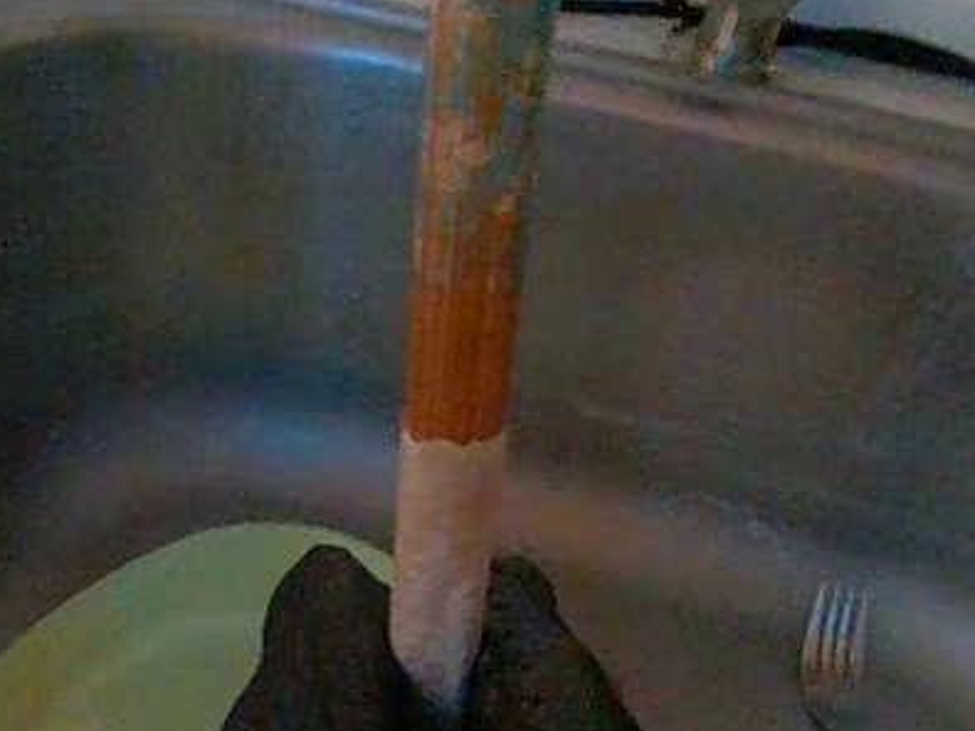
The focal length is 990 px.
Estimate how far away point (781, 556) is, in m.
0.41
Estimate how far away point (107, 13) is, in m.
0.32
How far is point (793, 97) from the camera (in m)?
0.35
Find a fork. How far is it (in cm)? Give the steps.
Pixel: (833, 635)
Opposite edges: (800, 681), (862, 679)
Apparent size = √((862 - 800)² + (681 - 679)²) = 62 px
Actual size ≈ 2.5 cm
Distance from the camera = focal length × actual size / apparent size = 990 × 2.5 / 62 = 39.9 cm
